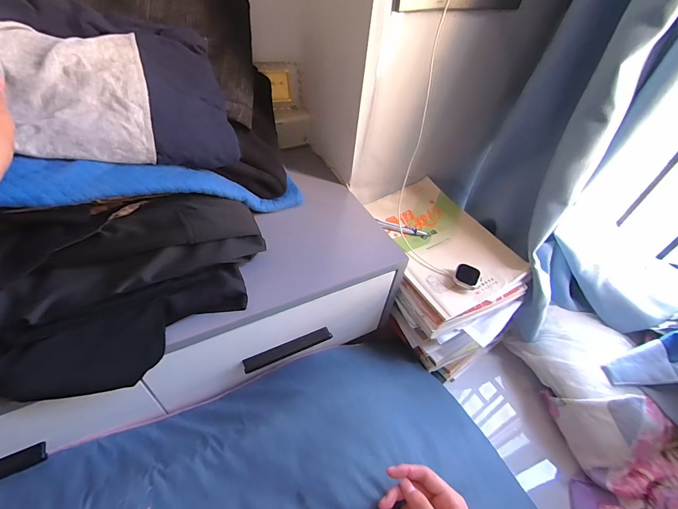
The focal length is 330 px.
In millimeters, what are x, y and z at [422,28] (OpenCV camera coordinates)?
(126, -342, 501)

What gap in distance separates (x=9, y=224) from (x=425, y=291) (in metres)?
0.546

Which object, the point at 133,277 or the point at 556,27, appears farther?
the point at 556,27

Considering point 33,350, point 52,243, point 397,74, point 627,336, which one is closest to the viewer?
point 33,350

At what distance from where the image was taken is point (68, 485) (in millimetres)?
373

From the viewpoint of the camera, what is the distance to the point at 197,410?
477mm

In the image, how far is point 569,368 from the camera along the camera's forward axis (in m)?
0.605

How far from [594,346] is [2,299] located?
0.880m

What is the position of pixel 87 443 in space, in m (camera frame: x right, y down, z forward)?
(-0.320, 0.240, 0.421)

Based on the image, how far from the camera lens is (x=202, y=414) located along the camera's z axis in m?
0.466

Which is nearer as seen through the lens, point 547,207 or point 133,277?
point 133,277

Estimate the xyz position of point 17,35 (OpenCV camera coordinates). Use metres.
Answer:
(-0.363, -0.247, 0.374)

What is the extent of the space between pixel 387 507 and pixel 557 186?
50.9 cm

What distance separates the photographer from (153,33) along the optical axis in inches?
18.68

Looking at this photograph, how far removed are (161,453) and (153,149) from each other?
1.234 ft

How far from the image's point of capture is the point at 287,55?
0.641 metres

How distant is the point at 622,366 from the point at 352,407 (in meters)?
0.487

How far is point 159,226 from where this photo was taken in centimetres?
41.8

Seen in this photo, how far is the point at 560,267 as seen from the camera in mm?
687

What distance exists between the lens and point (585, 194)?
2.640 ft

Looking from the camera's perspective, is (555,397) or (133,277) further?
(555,397)

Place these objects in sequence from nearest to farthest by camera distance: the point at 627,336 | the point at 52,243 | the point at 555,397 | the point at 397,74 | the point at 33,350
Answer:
the point at 33,350, the point at 52,243, the point at 397,74, the point at 555,397, the point at 627,336

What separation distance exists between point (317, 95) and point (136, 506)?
2.216ft
